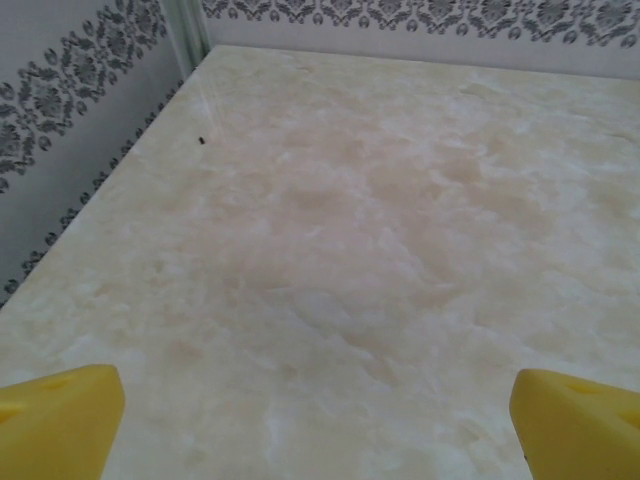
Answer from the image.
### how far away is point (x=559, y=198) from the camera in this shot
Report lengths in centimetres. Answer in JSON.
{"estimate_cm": 35.4}

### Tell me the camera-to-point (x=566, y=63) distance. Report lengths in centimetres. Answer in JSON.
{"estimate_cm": 46.4}

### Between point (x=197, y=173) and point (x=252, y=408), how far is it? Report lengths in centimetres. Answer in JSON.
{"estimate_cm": 24.1}

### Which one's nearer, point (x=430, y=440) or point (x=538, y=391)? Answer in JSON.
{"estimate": "point (x=538, y=391)"}

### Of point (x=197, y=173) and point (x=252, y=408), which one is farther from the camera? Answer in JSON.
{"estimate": "point (x=197, y=173)"}

